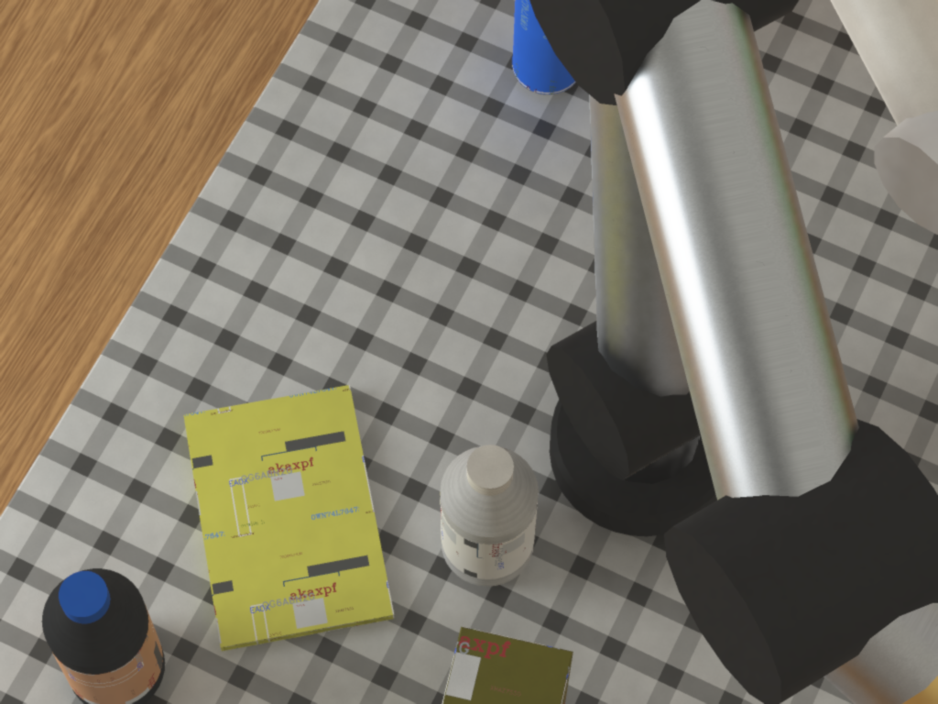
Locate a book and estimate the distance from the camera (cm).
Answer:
(287,518), 158.0 cm

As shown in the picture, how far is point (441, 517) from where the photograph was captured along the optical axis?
4.975 feet

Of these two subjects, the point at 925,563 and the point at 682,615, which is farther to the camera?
the point at 682,615

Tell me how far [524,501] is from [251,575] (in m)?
0.210

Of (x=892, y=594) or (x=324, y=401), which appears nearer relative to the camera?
(x=892, y=594)

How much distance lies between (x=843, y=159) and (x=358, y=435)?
42.6 cm

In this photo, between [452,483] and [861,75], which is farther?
[861,75]

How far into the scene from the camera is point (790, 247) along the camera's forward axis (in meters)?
1.096

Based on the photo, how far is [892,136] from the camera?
1.321 metres

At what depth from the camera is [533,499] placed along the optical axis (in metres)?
1.488

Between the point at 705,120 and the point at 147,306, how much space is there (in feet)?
2.175

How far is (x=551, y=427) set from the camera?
5.201 ft

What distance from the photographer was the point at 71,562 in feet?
5.169

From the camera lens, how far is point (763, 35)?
5.766ft

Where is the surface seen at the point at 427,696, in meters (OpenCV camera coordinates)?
(-0.028, 0.232, 1.537)

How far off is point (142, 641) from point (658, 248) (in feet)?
1.662

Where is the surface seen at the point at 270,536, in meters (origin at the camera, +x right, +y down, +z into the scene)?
(-0.137, 0.127, 1.574)

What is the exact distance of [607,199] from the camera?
127.8 cm
